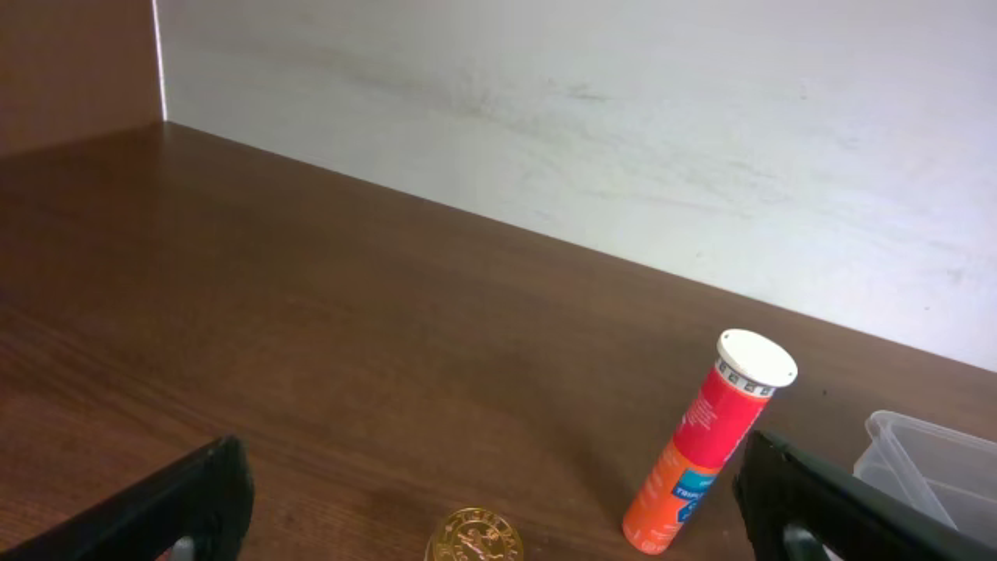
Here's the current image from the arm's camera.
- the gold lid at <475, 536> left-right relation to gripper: Left
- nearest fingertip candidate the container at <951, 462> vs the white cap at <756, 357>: The white cap
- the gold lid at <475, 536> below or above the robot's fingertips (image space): Below
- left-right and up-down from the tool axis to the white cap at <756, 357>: 10.9 centimetres right and 5.1 centimetres down
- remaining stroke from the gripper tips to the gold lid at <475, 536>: 10.5 centimetres
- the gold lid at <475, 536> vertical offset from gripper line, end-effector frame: 16.1 centimetres down
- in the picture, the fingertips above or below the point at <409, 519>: Above
